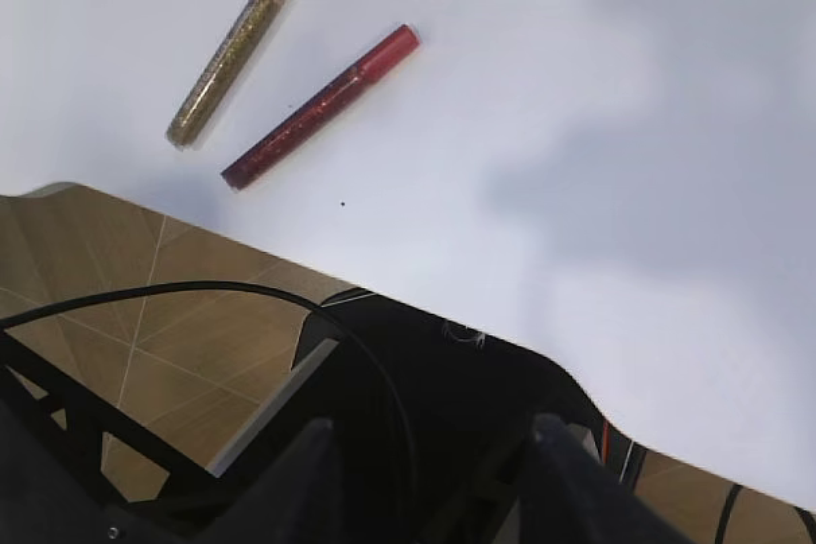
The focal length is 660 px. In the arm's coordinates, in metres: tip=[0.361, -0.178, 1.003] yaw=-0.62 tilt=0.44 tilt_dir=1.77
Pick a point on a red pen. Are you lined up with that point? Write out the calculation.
Red pen: pixel (342, 90)
Spot straight below the gripper: (561, 295)
Error right in the image ≈ -0.114 m
Error up in the image ≈ 0.103 m
Image right, in the arm's axes = (cos(yaw), sin(yaw)) = (cos(-0.62), sin(-0.62)) = (0.814, -0.581)
Image up, in the arm's axes = (-sin(yaw), cos(yaw)) = (0.581, 0.814)
Move = error right · image right + error up · image up = -0.114 · (0.814, -0.581) + 0.103 · (0.581, 0.814) = (-0.033, 0.150) m
New position = tip + move = (0.361, -0.178) + (-0.033, 0.150) = (0.328, -0.028) m
Length of the move = √((-0.033)² + 0.150²) = 0.154 m
Lined up (within 0.02 m)? 0.154 ≥ 0.02, so no
